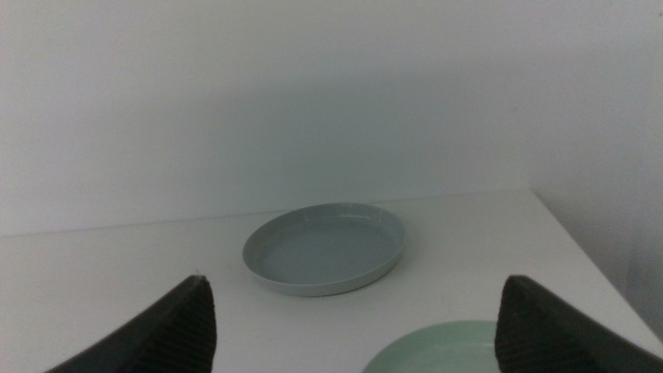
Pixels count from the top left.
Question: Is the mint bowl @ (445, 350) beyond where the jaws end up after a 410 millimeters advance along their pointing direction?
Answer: Nope.

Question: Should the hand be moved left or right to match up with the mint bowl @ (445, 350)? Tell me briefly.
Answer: Aligning the TCP with the mint bowl @ (445, 350) requires a shift to the right.

